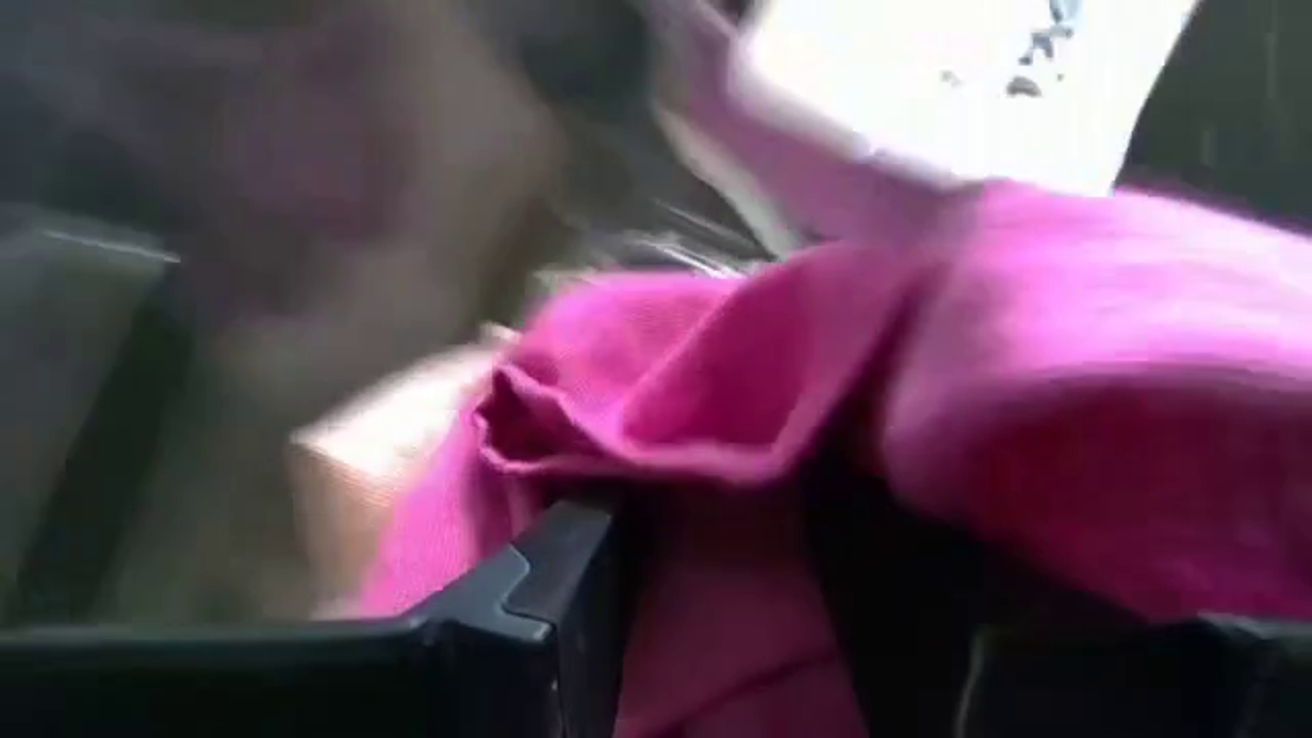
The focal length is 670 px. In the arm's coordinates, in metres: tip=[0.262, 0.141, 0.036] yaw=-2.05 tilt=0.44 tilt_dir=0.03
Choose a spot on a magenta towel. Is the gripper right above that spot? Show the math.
Magenta towel: pixel (1058, 339)
Going straight down, the gripper lands at: (730, 481)
Offset right in the picture ≈ 0.039 m
Offset up in the picture ≈ 0.021 m
Picture right, in the arm's axes = (cos(yaw), sin(yaw)) = (cos(-2.05), sin(-2.05)) = (-0.461, -0.887)
Picture up, in the arm's axes = (-sin(yaw), cos(yaw)) = (0.887, -0.461)
Move = offset right · picture right + offset up · picture up = 0.039 · (-0.461, -0.887) + 0.021 · (0.887, -0.461) = (0.001, -0.044) m
New position = tip + move = (0.262, 0.141) + (0.001, -0.044) = (0.263, 0.097) m
Distance to move = √(0.001² + (-0.044)²) = 0.044 m
Lined up (within 0.02 m)? 0.044 ≥ 0.02, so no
